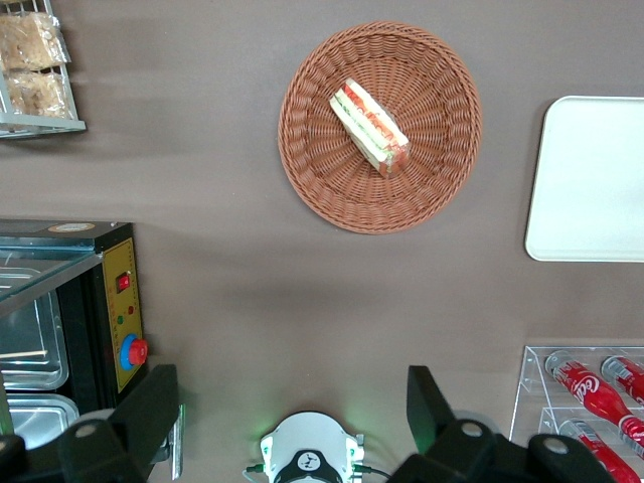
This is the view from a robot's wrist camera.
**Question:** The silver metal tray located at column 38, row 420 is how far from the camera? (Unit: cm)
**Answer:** 59.2

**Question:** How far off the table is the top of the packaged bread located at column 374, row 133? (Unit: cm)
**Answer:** 13.2

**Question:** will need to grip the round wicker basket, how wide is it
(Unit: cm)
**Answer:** 29.0

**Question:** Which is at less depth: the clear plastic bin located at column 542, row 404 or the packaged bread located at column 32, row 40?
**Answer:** packaged bread

